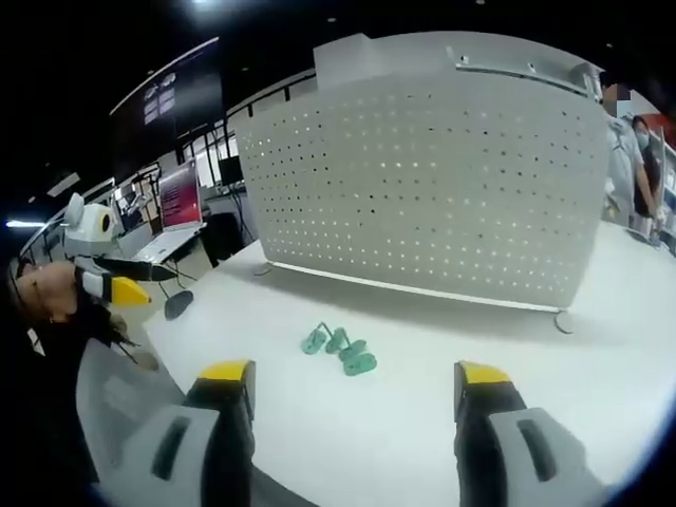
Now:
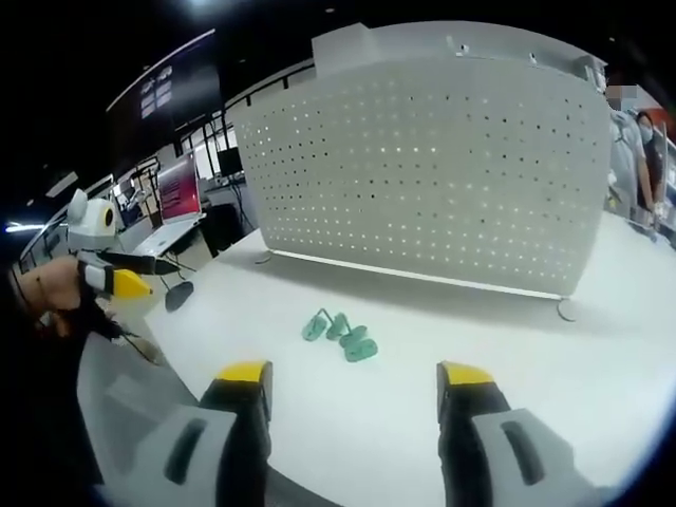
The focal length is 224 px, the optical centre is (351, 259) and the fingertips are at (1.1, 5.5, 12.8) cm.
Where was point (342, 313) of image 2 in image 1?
[341, 327]
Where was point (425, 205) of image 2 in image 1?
[423, 220]
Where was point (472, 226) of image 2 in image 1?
[470, 241]
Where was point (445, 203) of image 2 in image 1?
[443, 218]
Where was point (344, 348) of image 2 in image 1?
[343, 361]
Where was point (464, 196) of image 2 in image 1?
[462, 211]
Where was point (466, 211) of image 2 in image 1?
[464, 226]
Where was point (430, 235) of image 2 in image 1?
[429, 249]
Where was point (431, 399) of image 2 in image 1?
[444, 402]
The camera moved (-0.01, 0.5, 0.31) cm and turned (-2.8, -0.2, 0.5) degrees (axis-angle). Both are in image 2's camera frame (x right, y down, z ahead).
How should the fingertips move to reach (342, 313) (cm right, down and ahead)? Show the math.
In image 1: (341, 327)
Lens distortion: small
Corrected for the turn = (341, 327) rotated by (2.8, 0.2, -0.5) degrees = (342, 315)
Disparity in y = 315 − 313 = 2 px, too small to triangulate
Depth ≈ 35.4 cm
Right of the camera ≈ -1.5 cm
Down from the camera ≈ 8.7 cm
From the fingertips = (right, down, depth) − fingertips = (-1.5, 8.7, 35.4) − (1.1, 5.5, 12.8) = (-2.6, 3.2, 22.6) cm
Between the fingers? no
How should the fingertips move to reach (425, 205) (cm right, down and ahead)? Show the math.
In image 1: (423, 220)
Lens distortion: small
Corrected for the turn = (423, 220) rotated by (2.8, 0.2, -0.5) degrees = (424, 208)
Disparity in y = 208 − 205 = 3 px, too small to triangulate
Depth ≈ 32.4 cm
Right of the camera ≈ 11.3 cm
Down from the camera ≈ -8.3 cm
From the fingertips = (right, down, depth) − fingertips = (11.3, -8.3, 32.4) − (1.1, 5.5, 12.8) = (10.2, -13.8, 19.6) cm
Between the fingers? no
